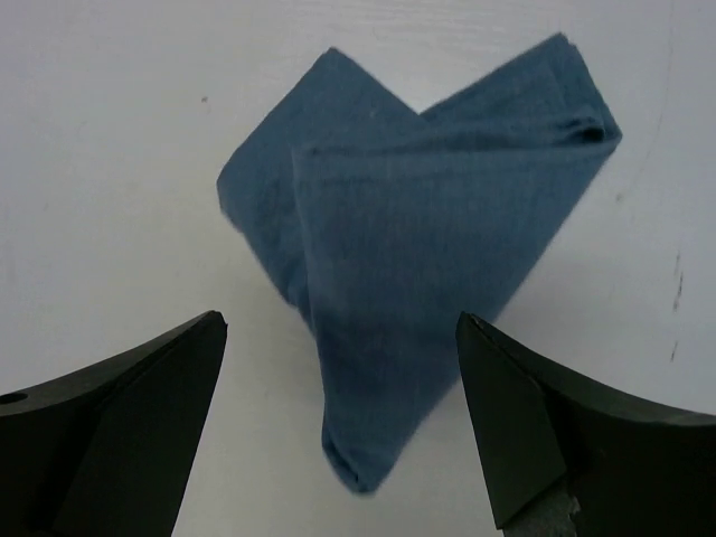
The distance between the lens and pixel [232, 411] is 311 mm.
Between pixel [458, 68] and pixel [267, 338], the distance is 209 mm.
From the viewpoint of this photo, pixel [457, 483] is 295 mm away.
Pixel [267, 338] sits 299 mm from the camera.
The real-world distance between pixel [496, 251] and pixel [231, 104] is approximately 191 mm.
Judging by eye, pixel [189, 519] is 331 mm from the camera.
Pixel [231, 104] has a depth from the camera of 281 mm.
In this image, the depth of pixel [458, 68] is roughly 258 mm.
